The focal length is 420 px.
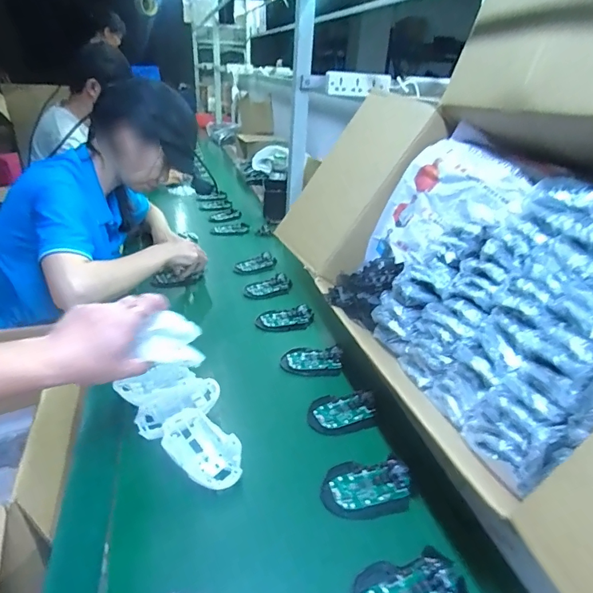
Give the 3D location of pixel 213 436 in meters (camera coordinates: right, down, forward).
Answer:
(-0.107, 0.181, 0.543)

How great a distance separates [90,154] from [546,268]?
839 millimetres

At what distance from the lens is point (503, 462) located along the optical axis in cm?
41.2

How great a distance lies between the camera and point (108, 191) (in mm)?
907

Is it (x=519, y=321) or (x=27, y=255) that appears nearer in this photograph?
(x=519, y=321)

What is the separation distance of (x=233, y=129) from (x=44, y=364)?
8.160 ft

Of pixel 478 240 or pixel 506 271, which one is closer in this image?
pixel 506 271

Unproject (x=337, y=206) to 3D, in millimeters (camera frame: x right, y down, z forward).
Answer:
(85, -186, 871)

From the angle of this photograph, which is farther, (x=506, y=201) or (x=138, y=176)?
(x=138, y=176)

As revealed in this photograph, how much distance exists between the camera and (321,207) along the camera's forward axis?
34.42 inches

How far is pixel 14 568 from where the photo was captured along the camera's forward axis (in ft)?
1.45

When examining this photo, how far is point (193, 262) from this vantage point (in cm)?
89.7

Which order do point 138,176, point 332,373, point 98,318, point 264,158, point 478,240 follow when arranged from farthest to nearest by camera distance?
point 264,158, point 138,176, point 332,373, point 478,240, point 98,318

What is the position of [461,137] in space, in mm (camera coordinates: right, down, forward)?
(269, -259, 686)

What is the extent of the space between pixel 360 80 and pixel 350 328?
2.473 ft

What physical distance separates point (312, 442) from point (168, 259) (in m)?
0.47

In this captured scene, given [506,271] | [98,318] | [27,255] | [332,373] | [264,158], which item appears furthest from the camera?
[264,158]

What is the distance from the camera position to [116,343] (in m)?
0.45

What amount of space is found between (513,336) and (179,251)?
0.64 meters

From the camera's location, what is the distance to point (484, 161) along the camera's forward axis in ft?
2.07

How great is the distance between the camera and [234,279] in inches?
39.09

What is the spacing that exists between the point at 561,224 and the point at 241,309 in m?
0.58

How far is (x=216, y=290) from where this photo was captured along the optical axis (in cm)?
95.5
